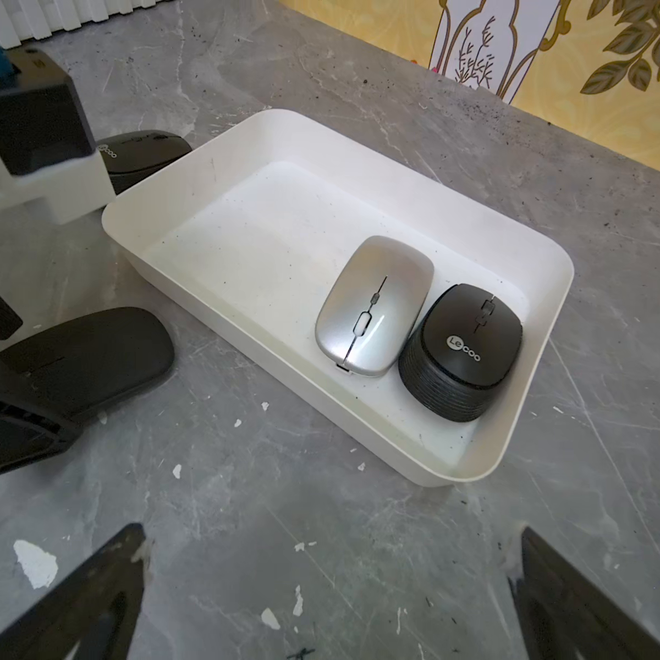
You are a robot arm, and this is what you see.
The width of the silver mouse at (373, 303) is 5.6 cm.
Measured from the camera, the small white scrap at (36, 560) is 17.0 cm away.
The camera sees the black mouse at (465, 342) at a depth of 21.5 cm.
